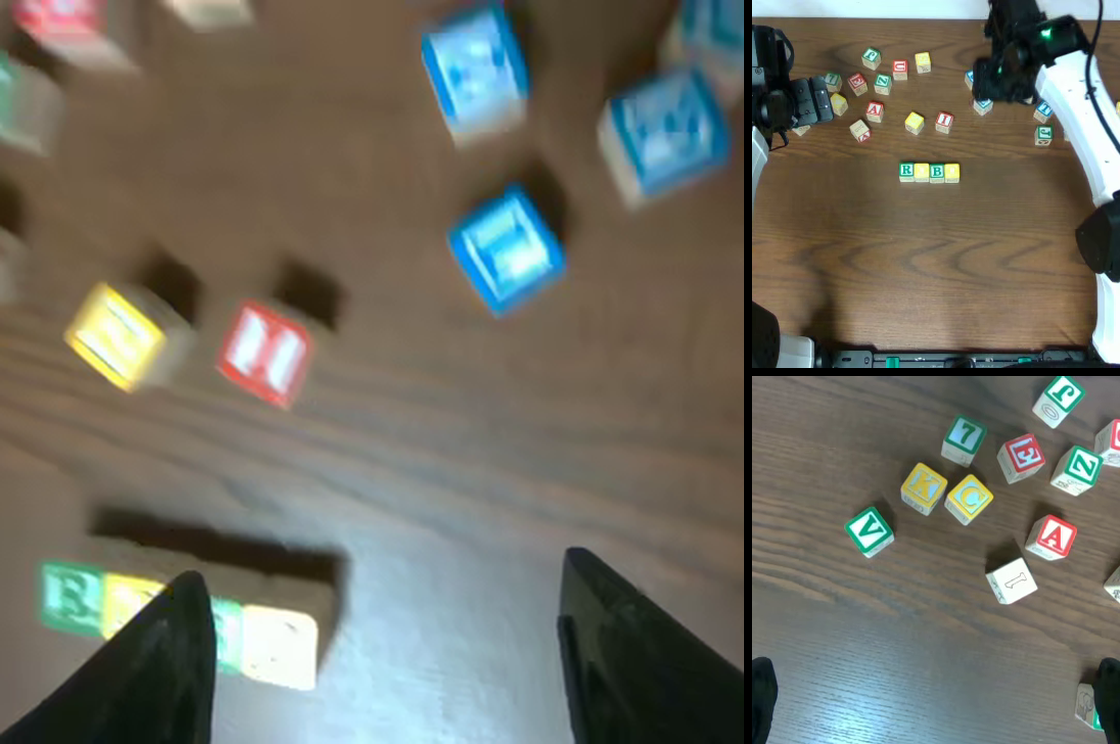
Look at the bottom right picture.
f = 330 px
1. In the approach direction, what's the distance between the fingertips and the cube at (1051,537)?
19.4 cm.
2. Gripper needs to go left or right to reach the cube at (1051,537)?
Right.
